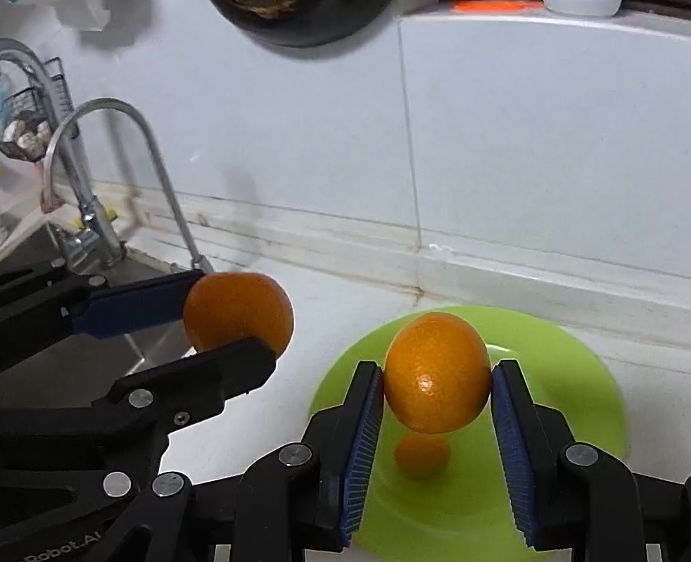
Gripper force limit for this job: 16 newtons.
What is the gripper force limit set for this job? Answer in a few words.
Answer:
16 newtons
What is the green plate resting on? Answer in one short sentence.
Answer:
The green plate is on the white countertop.
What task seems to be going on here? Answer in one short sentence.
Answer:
Robot grippers are handling orange fruits over a kitchen counter.
What is the depth value of the flat lime-green plate at (579, 406) (cm)?
Answer:
25.8 centimetres
At what distance from the camera does pixel (549, 326) appear (cm)?
Answer:
31.0 centimetres
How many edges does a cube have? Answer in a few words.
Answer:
Twelve edges
Find which of pixel (554, 212) and pixel (511, 462) lies farther from the camera.
Answer:
Pixel (554, 212)
checking depth order, the small tangerine at (422, 456) or pixel (186, 211) nearer the camera?
Answer:
The small tangerine at (422, 456)
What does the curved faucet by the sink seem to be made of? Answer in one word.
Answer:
Metal
